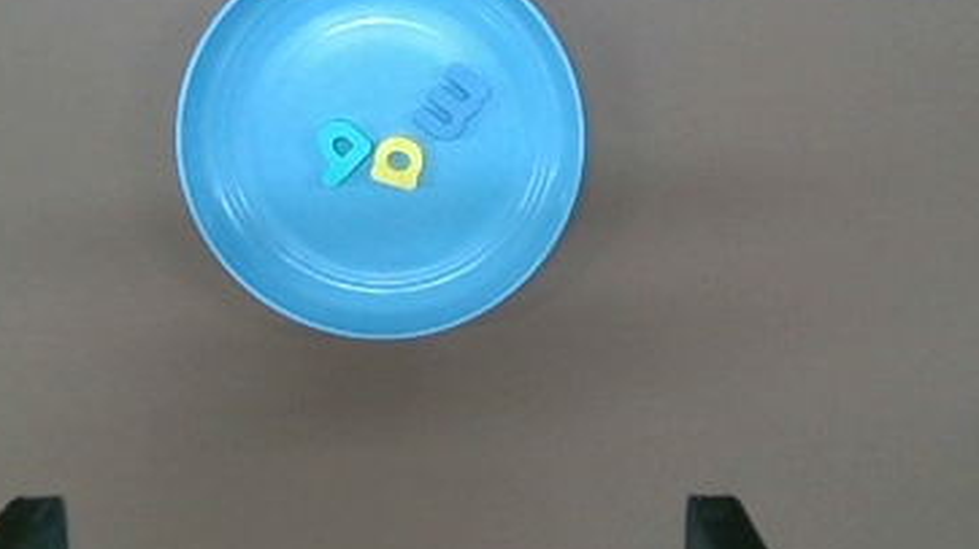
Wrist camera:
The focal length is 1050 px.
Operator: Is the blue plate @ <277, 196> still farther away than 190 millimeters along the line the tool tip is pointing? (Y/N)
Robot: Y
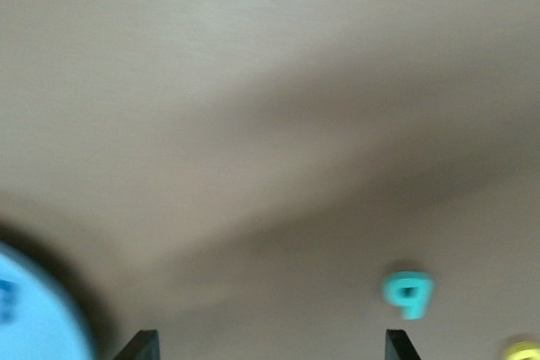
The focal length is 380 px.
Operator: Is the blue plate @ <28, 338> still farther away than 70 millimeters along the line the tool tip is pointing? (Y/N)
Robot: Y
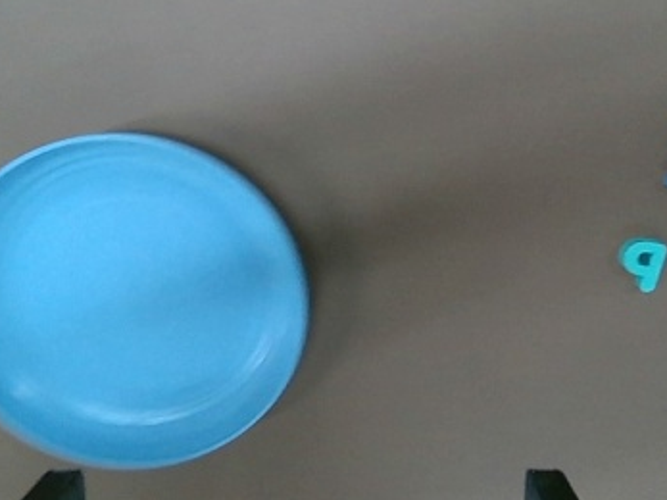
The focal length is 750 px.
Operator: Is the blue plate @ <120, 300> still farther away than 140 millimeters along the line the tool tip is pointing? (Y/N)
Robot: Y
